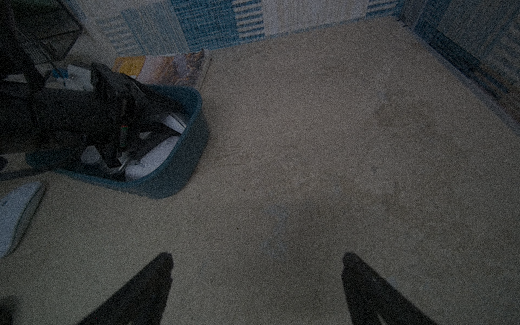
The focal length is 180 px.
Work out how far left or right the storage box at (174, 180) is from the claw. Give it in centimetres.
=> 11.1 to the left
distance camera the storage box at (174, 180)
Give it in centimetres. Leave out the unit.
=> 24.2
